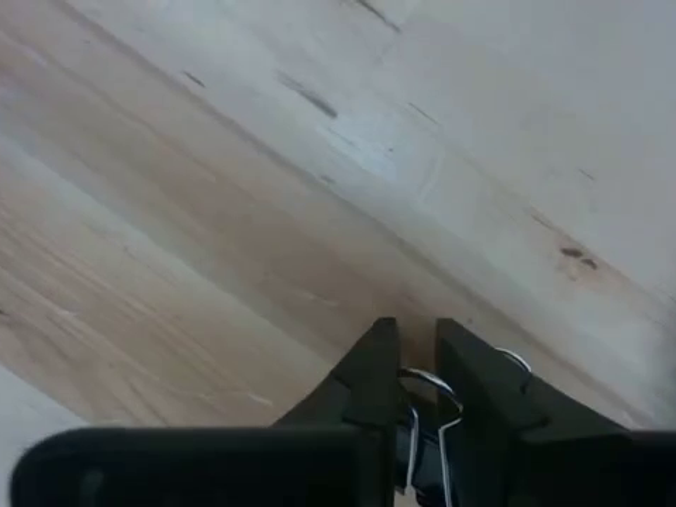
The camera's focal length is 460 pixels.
What's the spatial distance between the point at (418, 362) and the point at (407, 466) (metres)? Number only. Answer: 0.024
Depth estimate for the point at (548, 476), please. (Unit: metres) Number only. Answer: 0.049
How far off is the point at (478, 52) from whoever took this picture (metres)? Number only. Answer: 0.111
the depth at the point at (113, 55) (metres)? Number only. Answer: 0.111
What's the spatial distance between the point at (644, 290) and the point at (455, 307) (metres)? Number only. Answer: 0.050
